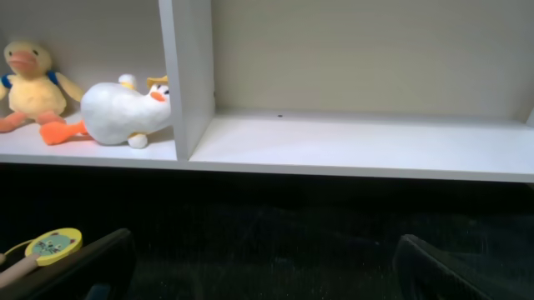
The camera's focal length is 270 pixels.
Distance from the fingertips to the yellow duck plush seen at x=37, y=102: 43.6 cm.
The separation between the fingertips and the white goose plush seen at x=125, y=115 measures 28.7 cm.
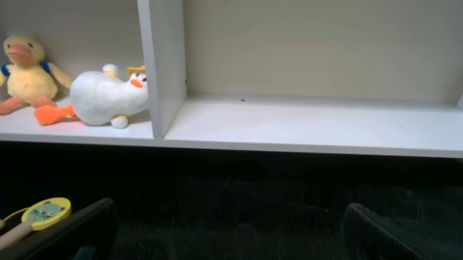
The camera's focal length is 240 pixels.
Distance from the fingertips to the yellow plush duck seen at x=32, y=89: 43.6 cm.
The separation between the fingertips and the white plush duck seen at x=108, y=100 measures 28.7 cm.
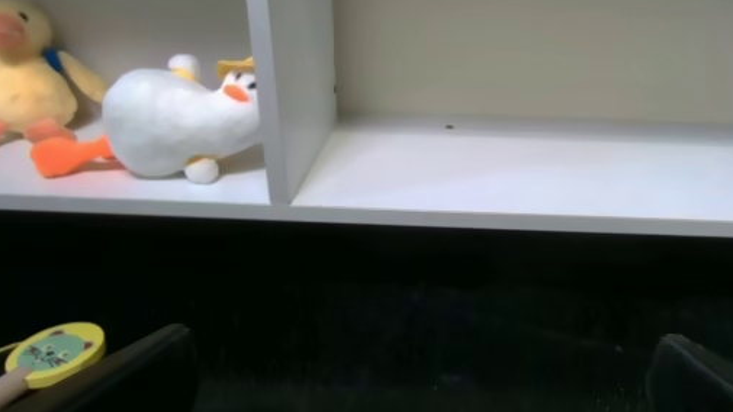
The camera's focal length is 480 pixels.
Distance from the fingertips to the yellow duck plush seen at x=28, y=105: 43.6 cm.
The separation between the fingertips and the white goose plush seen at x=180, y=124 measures 28.7 cm.
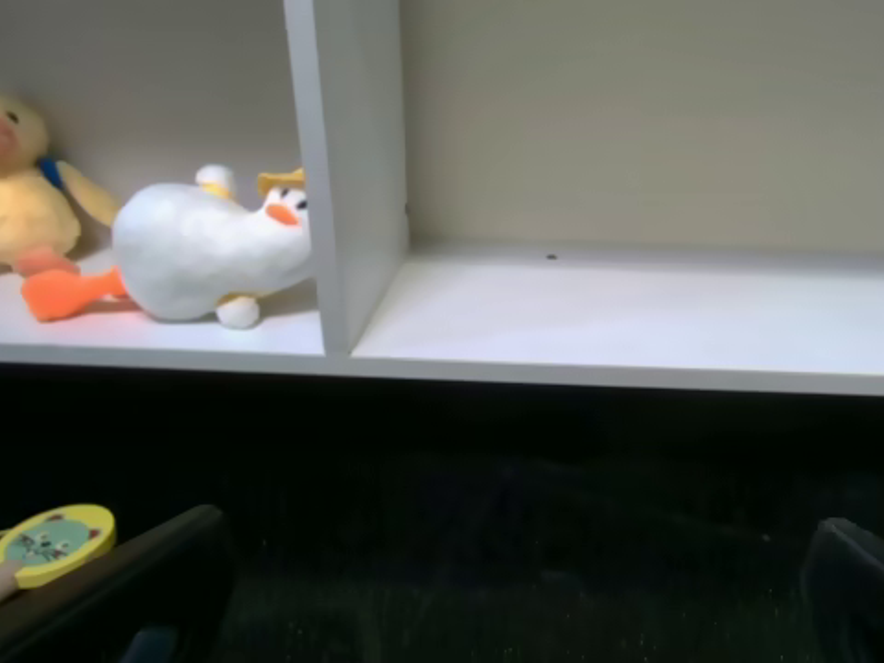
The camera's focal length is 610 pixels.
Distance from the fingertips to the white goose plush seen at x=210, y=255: 28.7 cm.
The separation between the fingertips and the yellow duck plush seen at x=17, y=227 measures 43.6 cm.
